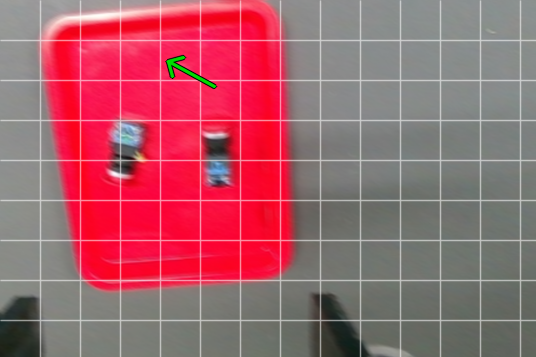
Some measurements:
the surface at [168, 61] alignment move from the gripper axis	left by 4 cm, up by 13 cm
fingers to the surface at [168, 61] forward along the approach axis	39 cm
